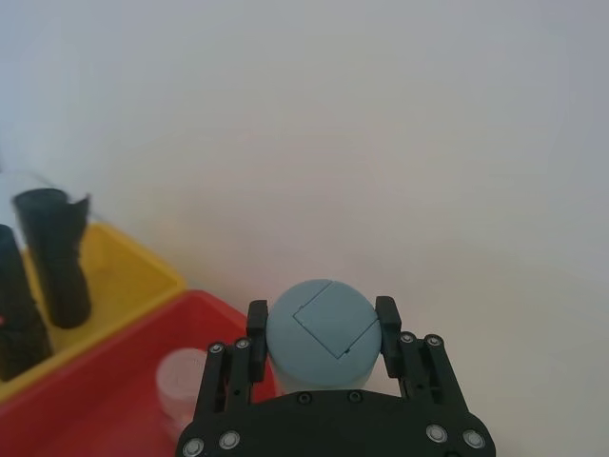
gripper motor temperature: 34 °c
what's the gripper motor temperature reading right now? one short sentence the gripper motor is at 34 °c.
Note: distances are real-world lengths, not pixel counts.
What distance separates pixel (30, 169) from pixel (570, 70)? about 778 mm
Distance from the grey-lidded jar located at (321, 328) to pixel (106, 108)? about 470 mm
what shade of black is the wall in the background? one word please white
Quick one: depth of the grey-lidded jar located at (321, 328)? about 151 mm
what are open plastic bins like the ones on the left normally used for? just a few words storing and sorting things
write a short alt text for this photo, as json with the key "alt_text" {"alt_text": "a black gripper holding a round, grey-blue topped object, with a red bin and a yellow bin off to the left"}
